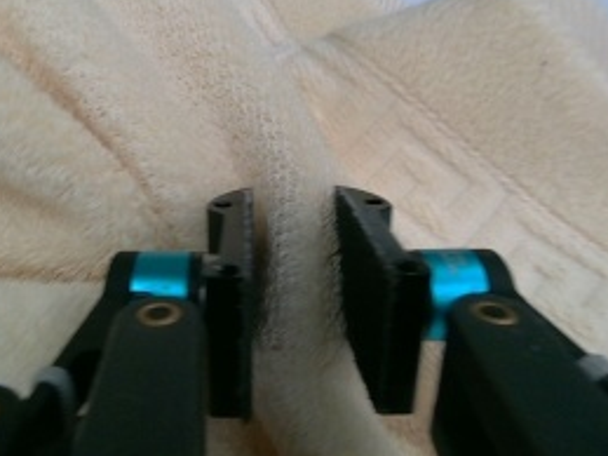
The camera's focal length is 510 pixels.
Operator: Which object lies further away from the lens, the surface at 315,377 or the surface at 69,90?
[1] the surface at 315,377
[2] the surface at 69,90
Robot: 2
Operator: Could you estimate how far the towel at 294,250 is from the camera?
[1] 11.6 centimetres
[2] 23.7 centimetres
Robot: 1
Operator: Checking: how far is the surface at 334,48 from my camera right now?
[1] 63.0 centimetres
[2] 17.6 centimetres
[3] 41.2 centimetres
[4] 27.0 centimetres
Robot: 2
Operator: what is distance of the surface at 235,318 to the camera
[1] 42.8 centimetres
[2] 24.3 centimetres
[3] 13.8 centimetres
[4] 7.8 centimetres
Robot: 4
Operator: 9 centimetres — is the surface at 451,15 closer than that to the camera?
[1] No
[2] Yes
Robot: 1
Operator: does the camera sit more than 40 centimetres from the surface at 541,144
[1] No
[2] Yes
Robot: 1
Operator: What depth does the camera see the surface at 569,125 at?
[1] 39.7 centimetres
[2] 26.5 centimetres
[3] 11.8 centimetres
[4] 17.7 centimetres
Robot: 4
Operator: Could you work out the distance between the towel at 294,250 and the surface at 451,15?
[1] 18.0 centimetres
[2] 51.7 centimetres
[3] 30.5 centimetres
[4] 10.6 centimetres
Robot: 4
